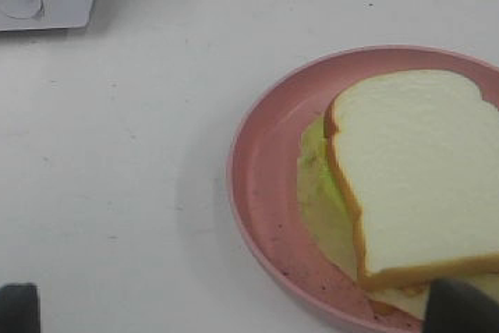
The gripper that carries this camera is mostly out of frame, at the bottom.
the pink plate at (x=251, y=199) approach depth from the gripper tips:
11.2 inches
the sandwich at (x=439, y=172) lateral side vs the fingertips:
right
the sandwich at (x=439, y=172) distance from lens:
14.8 inches
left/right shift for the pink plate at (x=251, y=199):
0.8 inches to the right
